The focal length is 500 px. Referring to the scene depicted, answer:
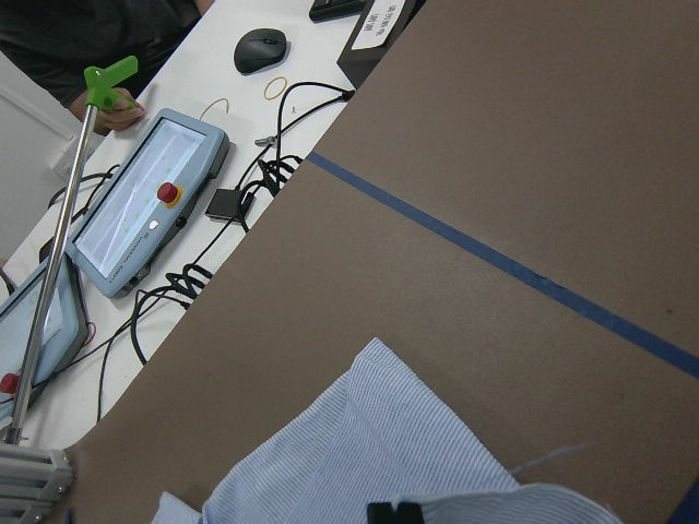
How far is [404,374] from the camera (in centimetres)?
33.5

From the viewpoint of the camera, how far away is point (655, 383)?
272 mm

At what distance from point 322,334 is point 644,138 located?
268mm

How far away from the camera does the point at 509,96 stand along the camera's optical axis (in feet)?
1.347

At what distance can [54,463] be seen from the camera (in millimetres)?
457

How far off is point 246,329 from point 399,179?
0.615 feet

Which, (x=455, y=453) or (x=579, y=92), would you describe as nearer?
(x=455, y=453)

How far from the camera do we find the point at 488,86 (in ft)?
1.401

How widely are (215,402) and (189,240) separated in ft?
1.160

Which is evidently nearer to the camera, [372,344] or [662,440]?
[662,440]

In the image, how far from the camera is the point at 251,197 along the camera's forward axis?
68.7 centimetres

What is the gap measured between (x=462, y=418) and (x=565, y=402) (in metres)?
0.062

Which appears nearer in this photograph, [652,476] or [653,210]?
[652,476]

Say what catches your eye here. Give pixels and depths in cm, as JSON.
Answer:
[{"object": "white bench", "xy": [273, 120], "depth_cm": 75.4}, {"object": "mouse", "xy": [259, 49], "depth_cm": 82.3}]

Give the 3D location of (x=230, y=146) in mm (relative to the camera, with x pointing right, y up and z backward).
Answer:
(-186, 176, -782)

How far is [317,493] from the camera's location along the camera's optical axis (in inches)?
13.39

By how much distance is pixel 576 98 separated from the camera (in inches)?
14.84

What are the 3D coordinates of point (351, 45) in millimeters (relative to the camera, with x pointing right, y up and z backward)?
(0, 264, -619)
